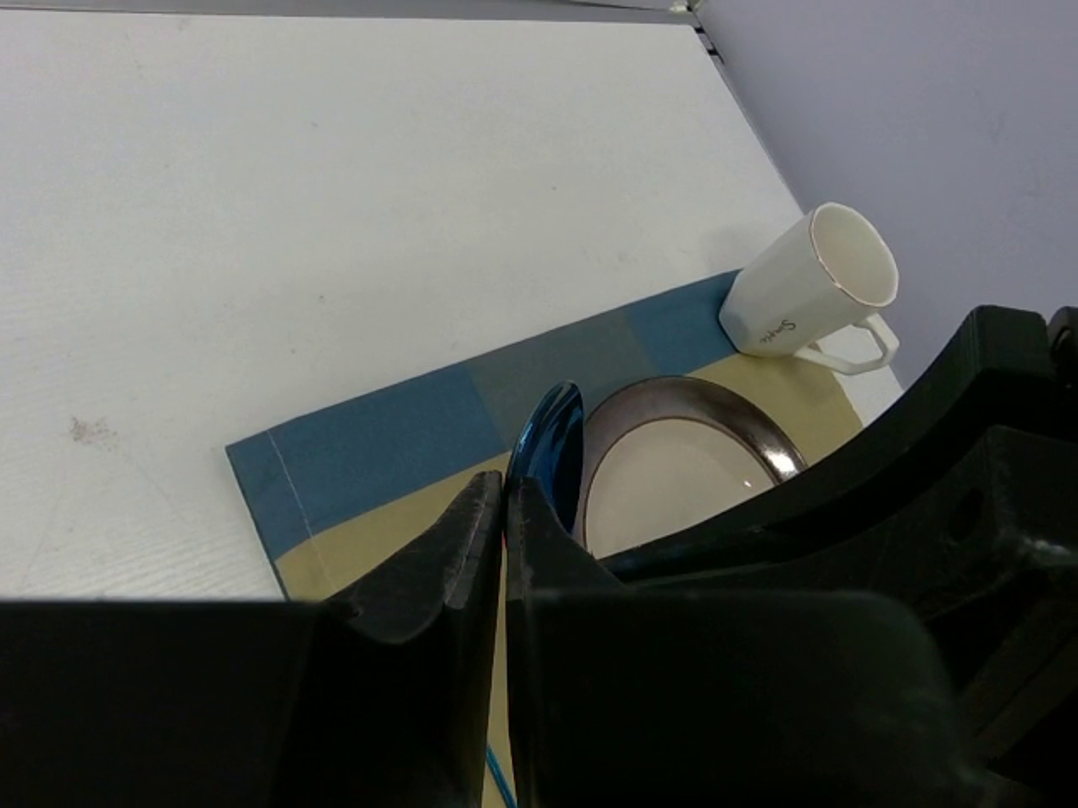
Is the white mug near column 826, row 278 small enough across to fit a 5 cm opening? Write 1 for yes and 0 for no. 0
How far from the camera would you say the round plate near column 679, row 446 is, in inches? In this image, the depth of the round plate near column 679, row 446 is roughly 17.8 in.
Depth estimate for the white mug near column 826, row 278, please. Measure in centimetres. Along the camera's viewing axis, the white mug near column 826, row 278 is 43.1 cm out.
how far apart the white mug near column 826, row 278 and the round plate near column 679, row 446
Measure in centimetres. A straight line from the white mug near column 826, row 278 to the round plate near column 679, row 446 would be 14.7 cm long.
